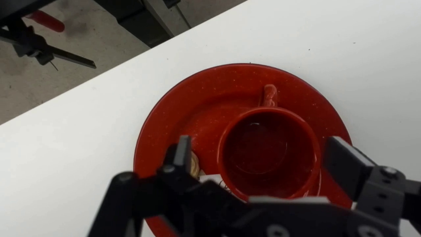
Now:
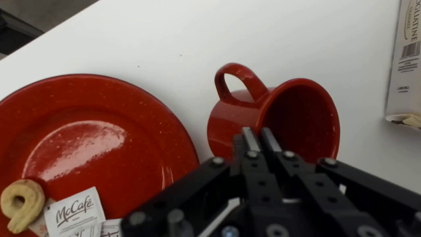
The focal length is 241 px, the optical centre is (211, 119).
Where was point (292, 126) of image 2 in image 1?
out of view
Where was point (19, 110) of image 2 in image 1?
[200, 87]
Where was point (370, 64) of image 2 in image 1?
out of view
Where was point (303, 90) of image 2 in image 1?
out of view
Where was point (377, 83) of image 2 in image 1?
out of view
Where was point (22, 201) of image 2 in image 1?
hidden
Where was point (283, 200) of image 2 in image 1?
on the gripper
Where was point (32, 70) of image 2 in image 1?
[208, 53]
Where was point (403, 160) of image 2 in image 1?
out of view
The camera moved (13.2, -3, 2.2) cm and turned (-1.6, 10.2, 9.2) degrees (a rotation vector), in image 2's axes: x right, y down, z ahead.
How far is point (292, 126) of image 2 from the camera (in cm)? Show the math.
Same point in image 1: out of view, so can't triangulate
Depth ~ 22.8 cm
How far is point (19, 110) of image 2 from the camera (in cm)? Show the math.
Same point in image 1: (200, 87)
Lens distortion: small
Corrected for the turn = (200, 87) rotated by (1.6, -10.2, -9.2) degrees = (150, 85)
Shift in x = 150 - 19 = 131 px
Pixels from centre = 150 - 211 = -61 px
Depth = (focal length * move right - pixels from centre * move ahead) / shift = (241 * 13.2 - (-61) * 2.2) / 131 = (3181.2 - (-134.2)) / 131 = 3315.4 / 131 = 25.3 cm
